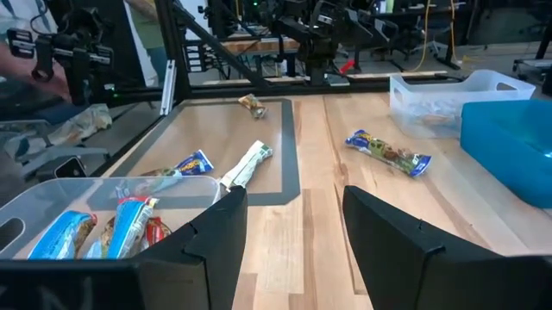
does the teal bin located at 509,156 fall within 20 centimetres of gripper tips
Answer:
Nope.
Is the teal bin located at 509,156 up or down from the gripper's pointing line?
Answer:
Down.
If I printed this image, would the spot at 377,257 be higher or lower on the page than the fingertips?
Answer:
Lower.
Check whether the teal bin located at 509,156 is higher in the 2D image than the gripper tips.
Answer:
Yep.
